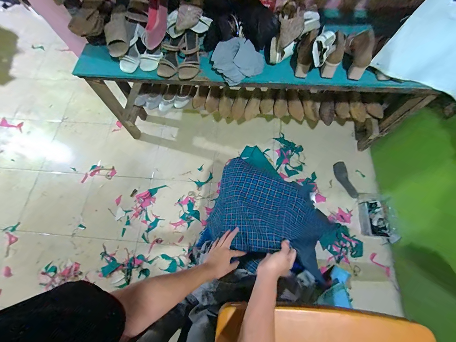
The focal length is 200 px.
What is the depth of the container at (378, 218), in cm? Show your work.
Edge pixels: (359, 193), (397, 240)
Physical size ~ 34.7 cm
Size in pixels = sqrt((397 - 359)**2 + (240 - 193)**2) = 60 px
Distance = focal length * physical size / size in pixels = 200 * 34.7 / 60 = 115.7 cm
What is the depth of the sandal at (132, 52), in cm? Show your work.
Edge pixels: (134, 23), (131, 73)
Physical size ~ 21.2 cm
Size in pixels = sqrt((134 - 131)**2 + (73 - 23)**2) = 50 px
Distance = focal length * physical size / size in pixels = 200 * 21.2 / 50 = 84.8 cm
